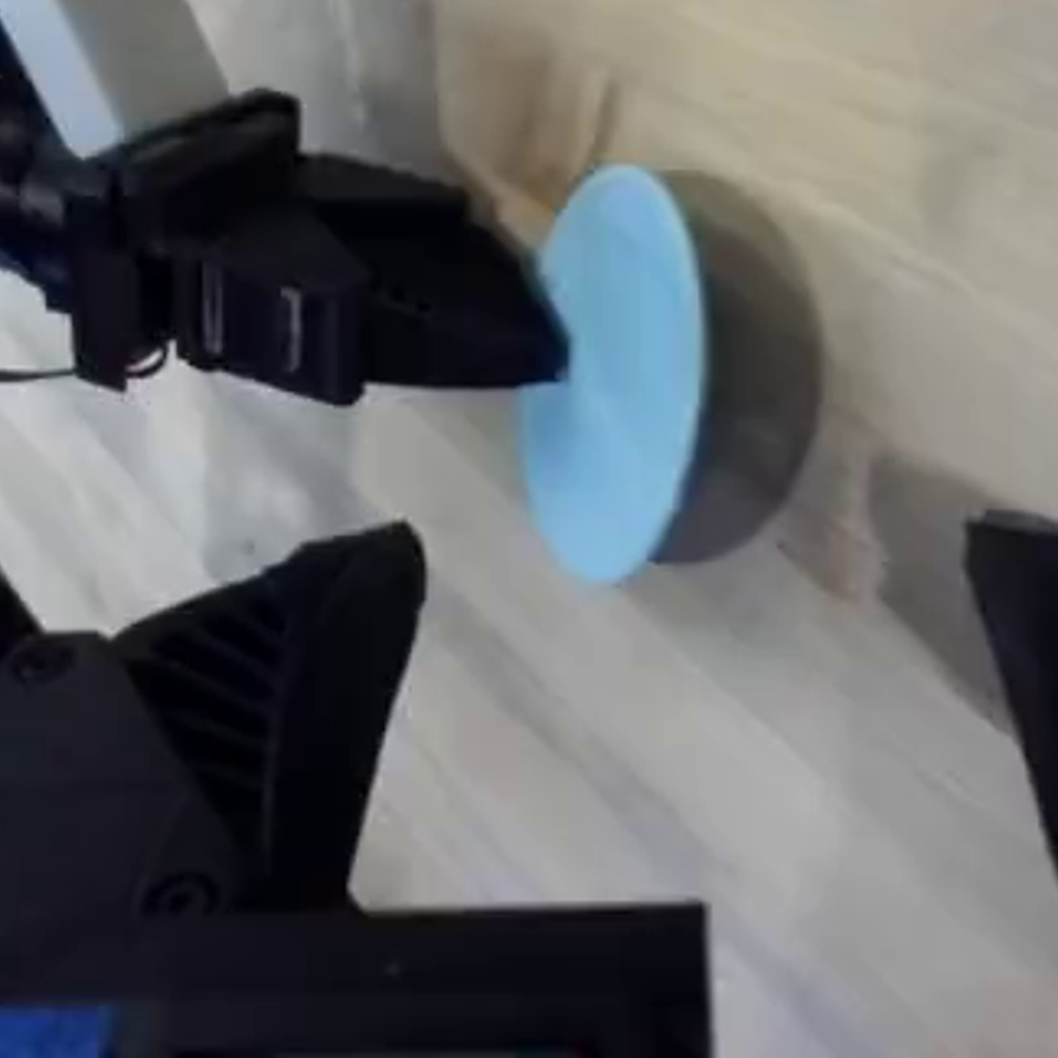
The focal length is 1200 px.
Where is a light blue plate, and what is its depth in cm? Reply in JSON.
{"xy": [612, 422], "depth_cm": 33.2}
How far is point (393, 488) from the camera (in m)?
0.43
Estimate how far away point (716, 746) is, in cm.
34.7
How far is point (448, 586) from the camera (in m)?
0.42
